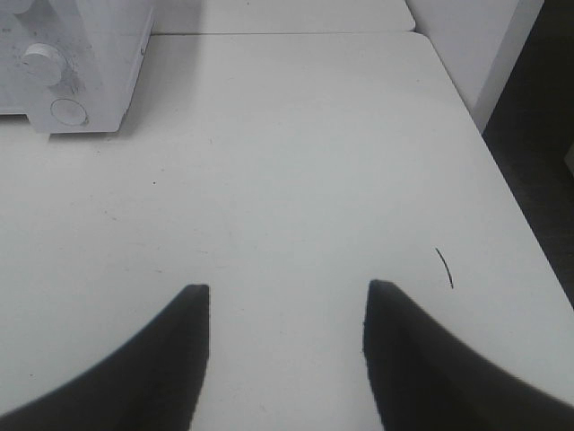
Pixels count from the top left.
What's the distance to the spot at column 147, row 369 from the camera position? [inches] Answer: 3.0 in
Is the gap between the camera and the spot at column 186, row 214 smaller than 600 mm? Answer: Yes
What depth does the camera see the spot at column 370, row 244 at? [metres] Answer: 0.432 m
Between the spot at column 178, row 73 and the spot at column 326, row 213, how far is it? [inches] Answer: 11.9 in
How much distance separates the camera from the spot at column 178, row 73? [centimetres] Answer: 60.7 cm
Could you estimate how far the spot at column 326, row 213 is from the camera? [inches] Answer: 17.9 in
